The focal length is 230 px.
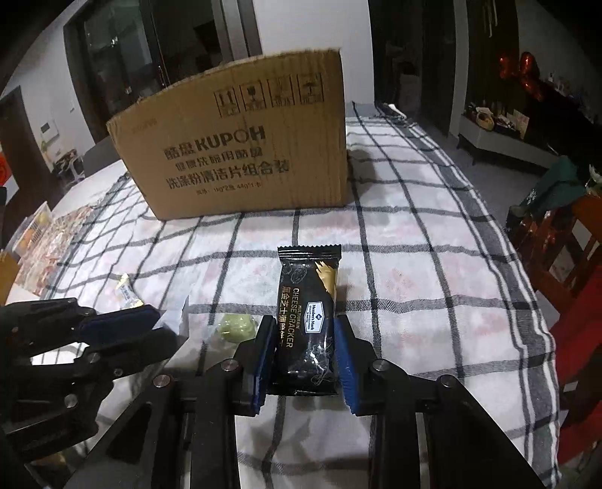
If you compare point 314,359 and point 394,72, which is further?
point 394,72

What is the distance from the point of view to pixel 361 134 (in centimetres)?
34.9

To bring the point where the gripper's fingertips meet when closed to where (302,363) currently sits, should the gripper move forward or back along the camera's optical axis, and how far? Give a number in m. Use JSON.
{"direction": "back", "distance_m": 0.020}

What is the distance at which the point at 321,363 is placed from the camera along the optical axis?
10.8cm

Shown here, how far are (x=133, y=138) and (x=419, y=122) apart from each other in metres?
3.119

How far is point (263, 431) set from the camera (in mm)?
109

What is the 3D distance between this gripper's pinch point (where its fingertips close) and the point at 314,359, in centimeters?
2.4

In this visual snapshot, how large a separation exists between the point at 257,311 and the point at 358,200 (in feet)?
0.485

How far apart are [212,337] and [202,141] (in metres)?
0.161

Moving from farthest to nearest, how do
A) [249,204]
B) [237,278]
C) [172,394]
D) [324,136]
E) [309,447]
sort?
[249,204] > [237,278] > [324,136] > [309,447] > [172,394]

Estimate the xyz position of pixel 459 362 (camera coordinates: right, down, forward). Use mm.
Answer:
(102, 68, 117)

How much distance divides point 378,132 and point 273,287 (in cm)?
33.8

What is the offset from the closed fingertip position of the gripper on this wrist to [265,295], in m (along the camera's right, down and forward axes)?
(-0.030, -0.009, 0.043)

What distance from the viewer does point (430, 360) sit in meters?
0.123

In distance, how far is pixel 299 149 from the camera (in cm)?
17.5

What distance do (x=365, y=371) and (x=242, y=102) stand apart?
0.185 meters

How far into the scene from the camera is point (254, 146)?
17.3cm

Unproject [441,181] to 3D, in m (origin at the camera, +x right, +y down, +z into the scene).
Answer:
(0.170, -0.097, 0.240)

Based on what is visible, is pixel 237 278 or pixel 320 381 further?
pixel 237 278

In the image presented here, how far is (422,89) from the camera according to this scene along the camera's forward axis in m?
2.219

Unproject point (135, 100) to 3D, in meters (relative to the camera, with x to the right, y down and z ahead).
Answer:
(-1.243, -1.169, 1.050)

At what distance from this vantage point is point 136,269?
0.210m

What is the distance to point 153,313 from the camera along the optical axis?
118 millimetres

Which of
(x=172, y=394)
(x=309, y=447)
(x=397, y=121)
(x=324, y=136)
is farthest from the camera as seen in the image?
(x=397, y=121)

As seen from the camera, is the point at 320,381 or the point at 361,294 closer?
the point at 320,381

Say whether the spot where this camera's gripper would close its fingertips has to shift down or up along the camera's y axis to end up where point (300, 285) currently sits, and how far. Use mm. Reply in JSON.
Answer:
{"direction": "up", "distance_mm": 21}

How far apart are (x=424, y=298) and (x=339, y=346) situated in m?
0.090
